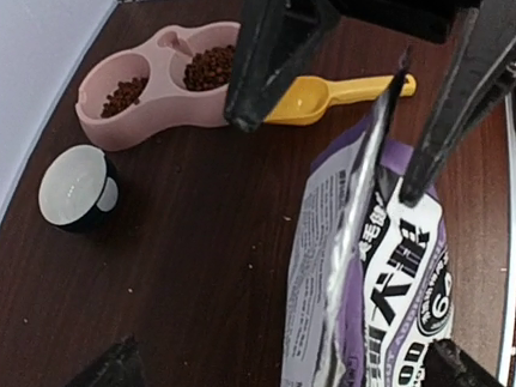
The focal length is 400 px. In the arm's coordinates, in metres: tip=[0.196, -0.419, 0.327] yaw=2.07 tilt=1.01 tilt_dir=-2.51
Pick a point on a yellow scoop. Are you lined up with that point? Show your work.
Yellow scoop: pixel (310, 95)
Going straight down, the gripper lands at: (349, 379)
Offset right in the picture ≈ -0.023 m
Offset up in the picture ≈ 0.313 m
Picture right, in the arm's axes = (cos(yaw), sin(yaw)) = (cos(2.07), sin(2.07)) = (-0.479, 0.878)
Picture up, in the arm's axes = (-sin(yaw), cos(yaw)) = (-0.878, -0.479)
Move = offset right * picture right + offset up * picture up = -0.023 * (-0.479, 0.878) + 0.313 * (-0.878, -0.479) = (-0.264, -0.170) m
Goal = tip + move = (0.196, -0.419) + (-0.264, -0.170) = (-0.068, -0.589) m
Length of the move = sqrt((-0.264)^2 + (-0.170)^2) = 0.314 m
Lined up (within 0.02 m)? 0.314 >= 0.02, so no
